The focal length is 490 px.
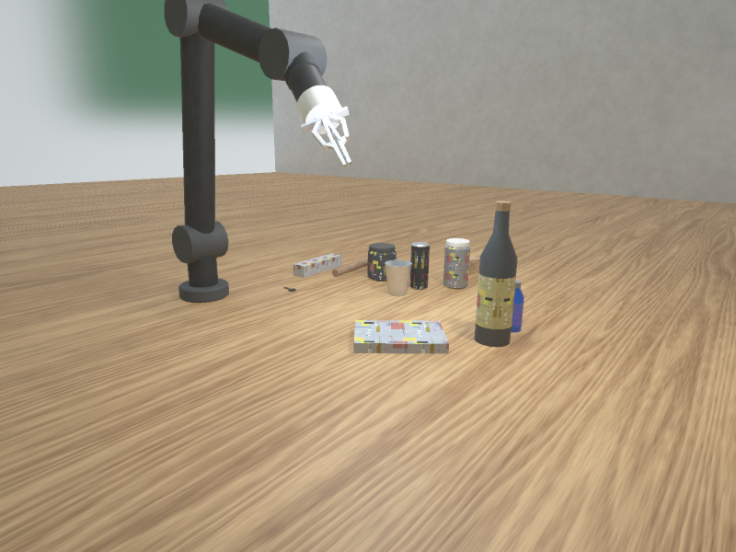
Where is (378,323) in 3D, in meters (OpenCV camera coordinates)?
(0.024, 0.107, 1.111)

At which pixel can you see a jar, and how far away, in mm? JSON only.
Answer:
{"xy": [379, 259], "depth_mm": 1500}

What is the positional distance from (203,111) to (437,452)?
94.8cm

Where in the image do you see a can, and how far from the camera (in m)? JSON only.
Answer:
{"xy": [419, 265], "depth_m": 1.416}

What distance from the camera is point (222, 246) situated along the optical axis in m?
1.32

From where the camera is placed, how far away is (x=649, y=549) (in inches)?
20.73

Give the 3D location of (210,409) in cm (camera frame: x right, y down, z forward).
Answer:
(-25.2, 21.4, 79.0)

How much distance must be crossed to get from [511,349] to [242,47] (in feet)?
2.86

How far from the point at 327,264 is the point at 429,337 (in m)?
0.68

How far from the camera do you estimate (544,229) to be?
2.47 metres

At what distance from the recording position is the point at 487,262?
39.75 inches

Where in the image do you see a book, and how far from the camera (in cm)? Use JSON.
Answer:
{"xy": [399, 337], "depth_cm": 103.3}

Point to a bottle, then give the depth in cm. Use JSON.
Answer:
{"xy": [497, 283], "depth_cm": 100.8}

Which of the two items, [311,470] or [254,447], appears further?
[254,447]

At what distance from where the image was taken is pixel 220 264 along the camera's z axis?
1.71m

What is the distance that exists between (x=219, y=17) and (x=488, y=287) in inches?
32.52

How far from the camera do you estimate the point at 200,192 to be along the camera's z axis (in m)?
1.25

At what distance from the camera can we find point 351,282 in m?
1.50

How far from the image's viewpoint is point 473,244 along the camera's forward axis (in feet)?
6.87

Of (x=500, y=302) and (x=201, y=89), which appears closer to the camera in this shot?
(x=500, y=302)

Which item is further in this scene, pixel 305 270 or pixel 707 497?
pixel 305 270
